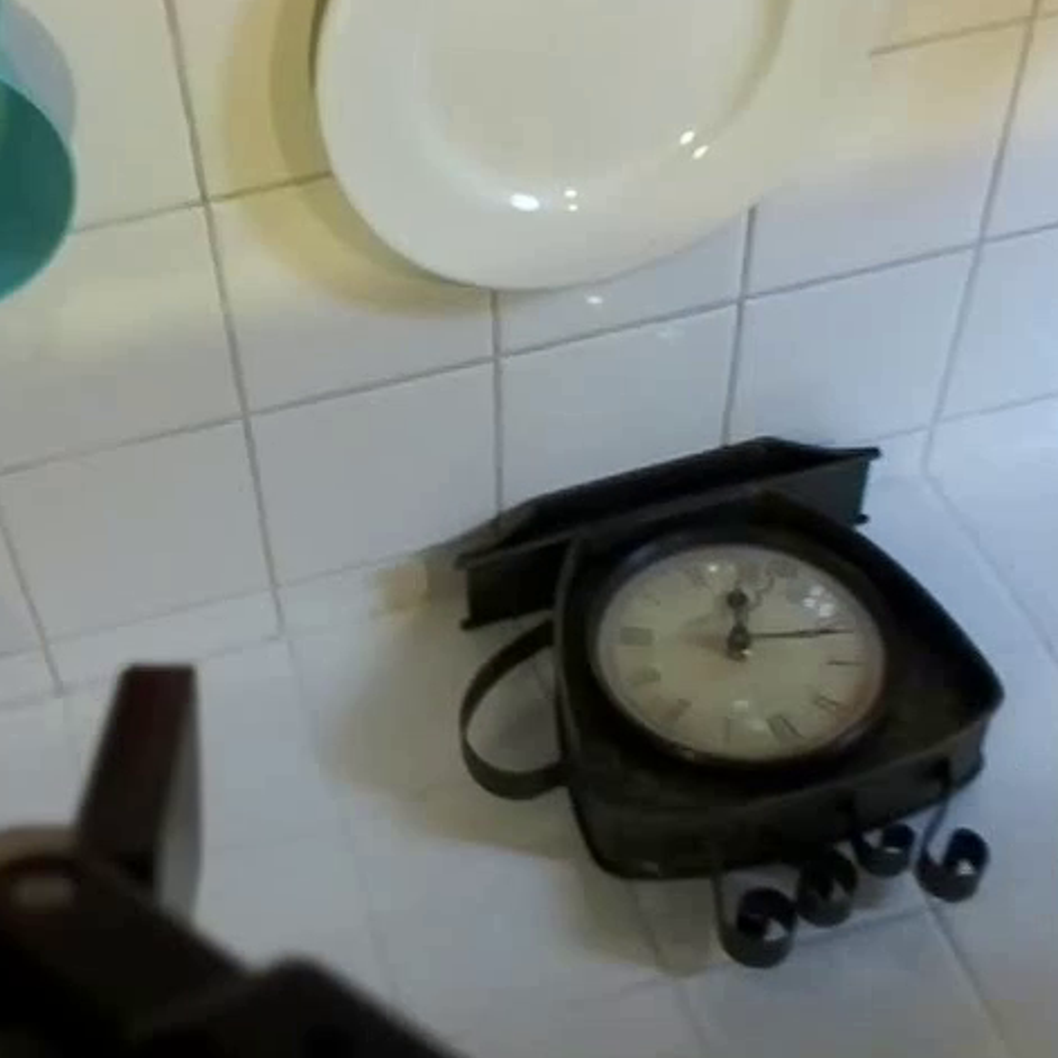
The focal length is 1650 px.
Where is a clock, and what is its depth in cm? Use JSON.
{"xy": [776, 690], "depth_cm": 68.7}
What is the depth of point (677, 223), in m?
0.639
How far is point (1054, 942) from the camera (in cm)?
64.9
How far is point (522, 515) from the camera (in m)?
0.757
